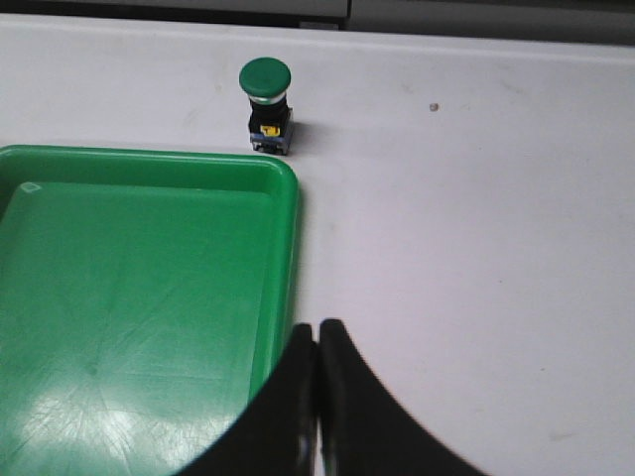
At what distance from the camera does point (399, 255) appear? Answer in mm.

365 mm.

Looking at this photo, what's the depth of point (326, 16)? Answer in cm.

The camera is 47.6 cm from point (326, 16).

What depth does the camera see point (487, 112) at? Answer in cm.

It's roughly 43.0 cm from the lens.

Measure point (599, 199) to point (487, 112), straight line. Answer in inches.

Roughly 4.6 in.

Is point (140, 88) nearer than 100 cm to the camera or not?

yes

